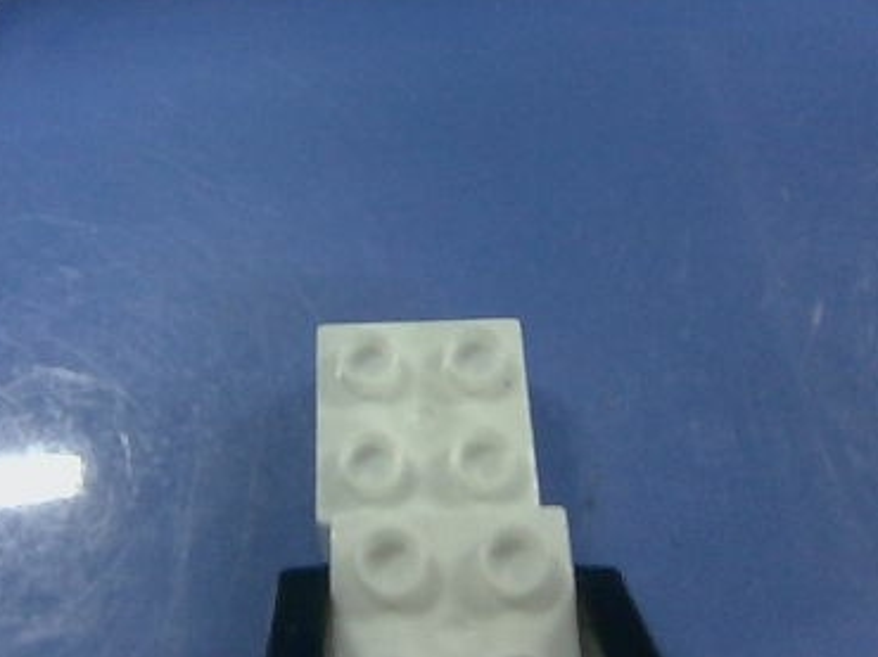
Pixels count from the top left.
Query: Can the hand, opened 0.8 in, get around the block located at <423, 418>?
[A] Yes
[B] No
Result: B
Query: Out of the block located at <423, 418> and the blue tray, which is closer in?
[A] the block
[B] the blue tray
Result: A
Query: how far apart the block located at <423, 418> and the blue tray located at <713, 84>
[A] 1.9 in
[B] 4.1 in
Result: B
